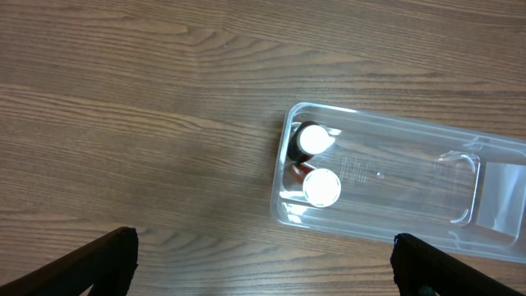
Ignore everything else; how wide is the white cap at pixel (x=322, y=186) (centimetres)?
I'd put it at 3.4 centimetres.

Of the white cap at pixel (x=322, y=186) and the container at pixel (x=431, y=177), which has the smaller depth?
The white cap is closer to the camera.

